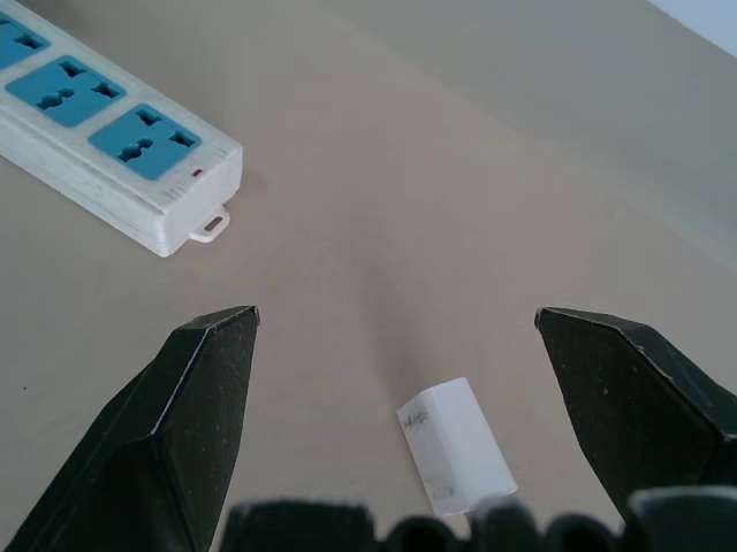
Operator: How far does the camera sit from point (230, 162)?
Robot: 19.8 cm
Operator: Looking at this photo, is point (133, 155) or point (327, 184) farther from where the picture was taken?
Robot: point (327, 184)
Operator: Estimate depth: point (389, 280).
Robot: 22.8 cm
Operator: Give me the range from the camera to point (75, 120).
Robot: 17.8 cm
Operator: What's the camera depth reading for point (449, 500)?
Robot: 16.7 cm
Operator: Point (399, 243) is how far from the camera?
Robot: 24.1 cm
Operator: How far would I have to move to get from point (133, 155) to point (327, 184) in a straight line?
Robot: 9.5 cm
